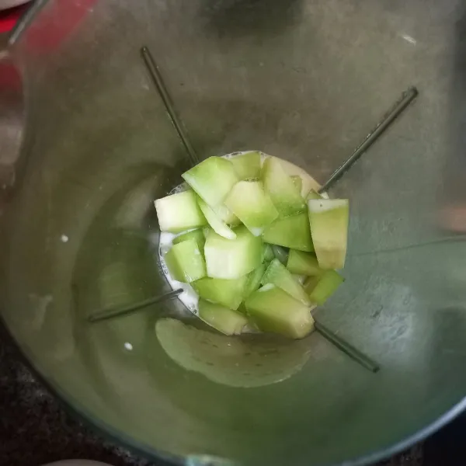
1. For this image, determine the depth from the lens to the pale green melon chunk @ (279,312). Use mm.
About 340mm
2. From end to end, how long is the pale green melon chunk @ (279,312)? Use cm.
About 2.7cm
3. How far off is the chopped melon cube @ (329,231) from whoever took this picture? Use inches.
About 13.6in
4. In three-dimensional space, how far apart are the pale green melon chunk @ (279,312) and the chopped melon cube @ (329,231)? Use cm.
About 3.7cm
